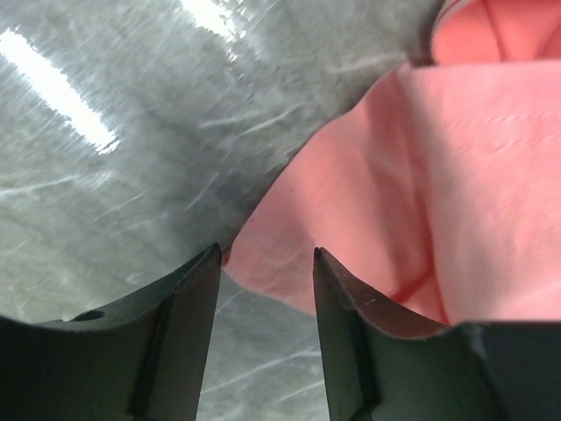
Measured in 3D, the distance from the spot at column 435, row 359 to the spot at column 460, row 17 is 14 cm.
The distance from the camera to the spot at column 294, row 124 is 14 cm.
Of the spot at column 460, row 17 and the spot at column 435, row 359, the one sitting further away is the spot at column 460, row 17.
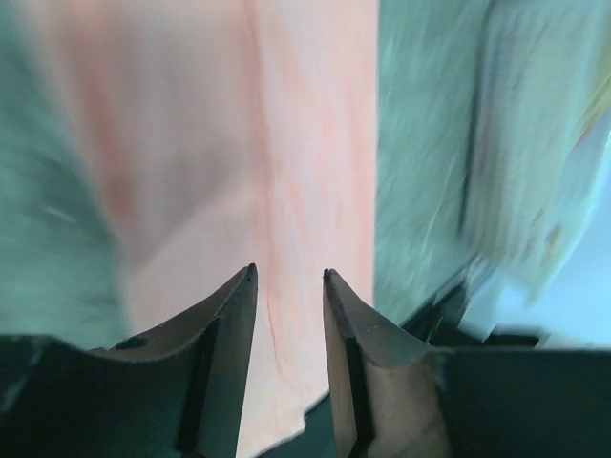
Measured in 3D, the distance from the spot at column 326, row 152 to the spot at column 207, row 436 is 22 cm.
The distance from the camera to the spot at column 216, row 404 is 9 cm.
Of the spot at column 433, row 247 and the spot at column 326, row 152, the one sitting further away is the spot at column 433, row 247.
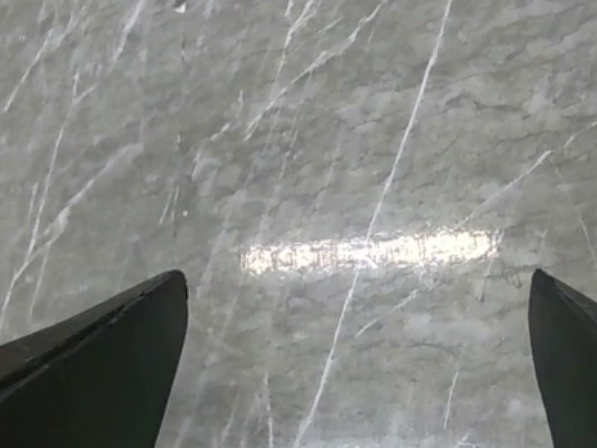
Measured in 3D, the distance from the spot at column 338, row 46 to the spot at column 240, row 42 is 8 cm.
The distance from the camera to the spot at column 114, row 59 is 49 cm.
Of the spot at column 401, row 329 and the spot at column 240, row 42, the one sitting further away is the spot at column 240, row 42.
